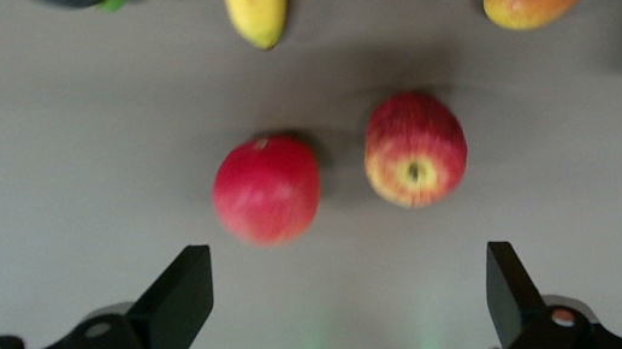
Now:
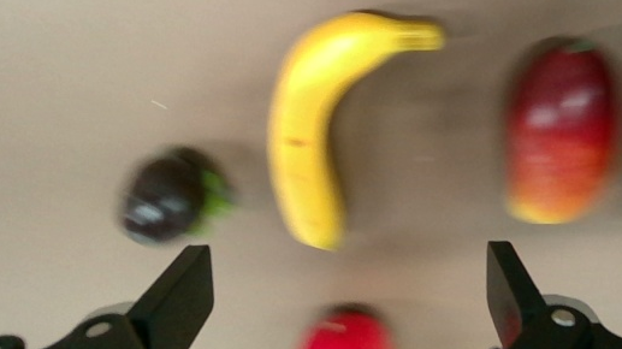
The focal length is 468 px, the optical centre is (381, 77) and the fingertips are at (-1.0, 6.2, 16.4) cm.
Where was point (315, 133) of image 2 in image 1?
out of view
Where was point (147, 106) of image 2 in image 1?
out of view
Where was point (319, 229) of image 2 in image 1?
[255, 11]
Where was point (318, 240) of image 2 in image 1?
[252, 27]
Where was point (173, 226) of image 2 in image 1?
out of view
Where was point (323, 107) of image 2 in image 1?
out of view
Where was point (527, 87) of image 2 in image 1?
out of view
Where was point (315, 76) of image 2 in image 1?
out of view
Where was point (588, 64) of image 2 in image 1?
out of view
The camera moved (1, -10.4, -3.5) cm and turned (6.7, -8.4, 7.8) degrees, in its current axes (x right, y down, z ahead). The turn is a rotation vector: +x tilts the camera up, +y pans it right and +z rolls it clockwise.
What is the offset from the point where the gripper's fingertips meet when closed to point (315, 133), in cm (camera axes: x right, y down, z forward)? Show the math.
Same point in image 1: out of view, so can't triangulate
Depth: about 29.2 cm
Right of the camera = (x - centre x) * depth / focal length = (315 - 381) * 29.2 / 468 = -4.1 cm
Down from the camera = (y - centre y) * depth / focal length = (133 - 77) * 29.2 / 468 = 3.5 cm
Offset = (right, down, depth) - fingertips = (-4.1, 3.5, 29.2) - (-1.0, 6.2, 16.4) = (-3.1, -2.7, 12.8) cm
Between the fingers? no
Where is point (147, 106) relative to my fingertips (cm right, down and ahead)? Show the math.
Same point in image 1: out of view, so can't triangulate
Depth: about 33.5 cm
Right of the camera: about -16.9 cm
Down from the camera: about 2.1 cm
Offset = (right, down, depth) - fingertips = (-16.9, 2.1, 33.5) - (-1.0, 6.2, 16.4) = (-15.9, -4.1, 17.1) cm
Between the fingers? no
